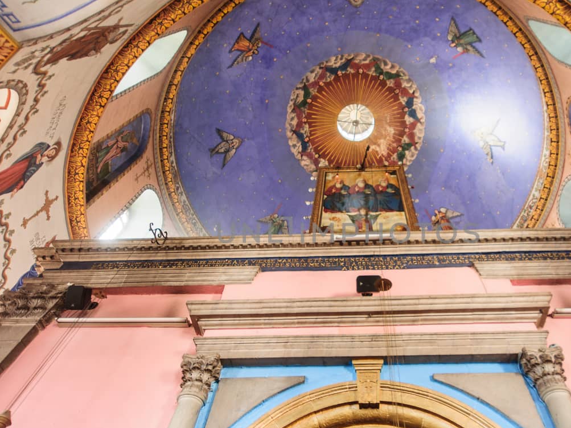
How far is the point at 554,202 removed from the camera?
11790 millimetres

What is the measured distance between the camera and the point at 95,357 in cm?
688

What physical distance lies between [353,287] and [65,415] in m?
4.14

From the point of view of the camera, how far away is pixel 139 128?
41.3 feet

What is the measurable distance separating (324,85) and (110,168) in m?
6.41

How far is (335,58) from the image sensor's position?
14088 mm

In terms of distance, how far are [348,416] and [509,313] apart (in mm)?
2685

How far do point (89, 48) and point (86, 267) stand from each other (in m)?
3.78

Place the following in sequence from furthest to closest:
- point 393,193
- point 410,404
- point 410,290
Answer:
point 393,193, point 410,290, point 410,404

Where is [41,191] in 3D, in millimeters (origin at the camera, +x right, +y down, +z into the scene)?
(-4560, -411, 9839)

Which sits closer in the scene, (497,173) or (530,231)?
(530,231)

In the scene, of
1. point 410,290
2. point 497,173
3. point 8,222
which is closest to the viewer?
point 410,290

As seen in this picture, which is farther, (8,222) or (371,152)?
(371,152)

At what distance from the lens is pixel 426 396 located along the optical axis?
5.52 metres

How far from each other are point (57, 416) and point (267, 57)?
10.6 meters

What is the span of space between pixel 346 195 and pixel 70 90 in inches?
230

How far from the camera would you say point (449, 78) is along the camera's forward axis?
13255 mm

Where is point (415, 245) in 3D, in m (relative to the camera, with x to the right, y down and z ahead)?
(2.27, 0.54, 8.14)

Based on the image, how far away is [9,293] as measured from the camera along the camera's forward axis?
26.2 ft

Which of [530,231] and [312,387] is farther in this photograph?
[530,231]

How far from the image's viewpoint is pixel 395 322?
6.62m

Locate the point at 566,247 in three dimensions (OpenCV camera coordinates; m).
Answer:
(4.80, 0.57, 7.72)

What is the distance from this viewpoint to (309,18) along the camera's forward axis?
43.5 ft
